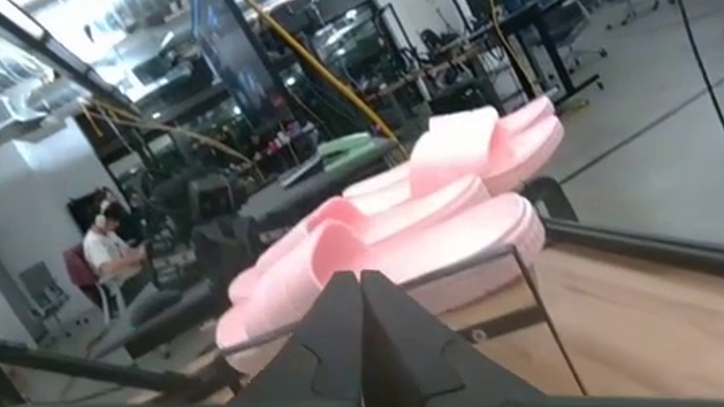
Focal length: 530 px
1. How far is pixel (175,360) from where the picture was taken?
Depth: 39.1 in.
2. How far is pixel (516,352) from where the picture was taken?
Depth: 11.5 in.
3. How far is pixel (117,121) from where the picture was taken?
Depth: 205.5 in.
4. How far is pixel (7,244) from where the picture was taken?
Depth: 199.6 in.
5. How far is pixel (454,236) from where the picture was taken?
Depth: 13.2 in.
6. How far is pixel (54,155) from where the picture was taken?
Depth: 202.9 in.
